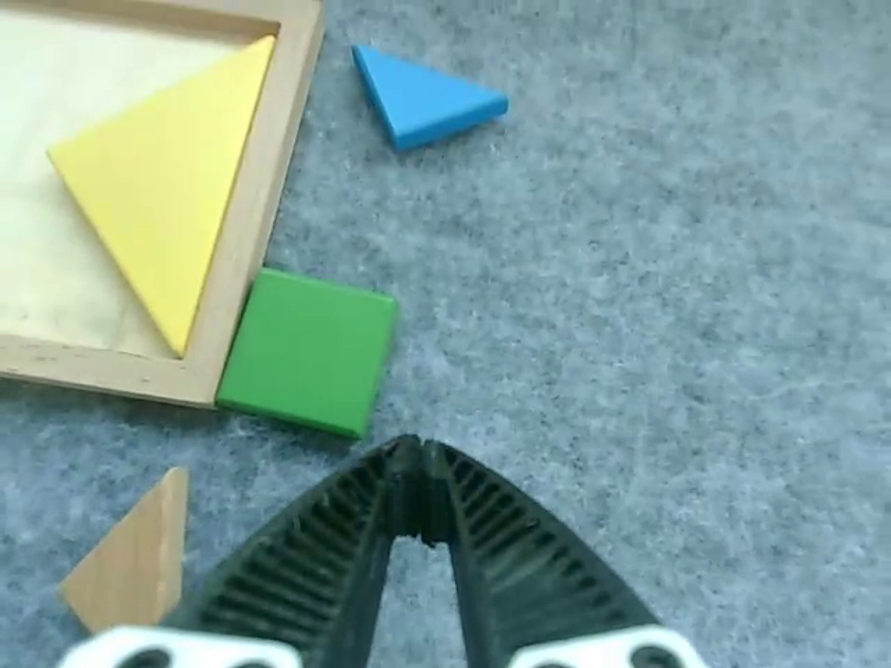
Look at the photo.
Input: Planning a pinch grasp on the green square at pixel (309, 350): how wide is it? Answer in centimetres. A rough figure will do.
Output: 4
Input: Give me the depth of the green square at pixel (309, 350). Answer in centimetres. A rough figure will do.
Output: 15
